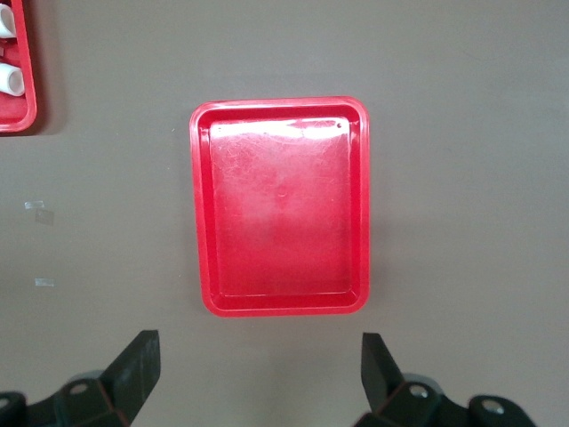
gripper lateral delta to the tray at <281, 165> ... 0.2 inches right
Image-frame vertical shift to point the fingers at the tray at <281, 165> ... up
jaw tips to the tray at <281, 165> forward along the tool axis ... 15.3 inches
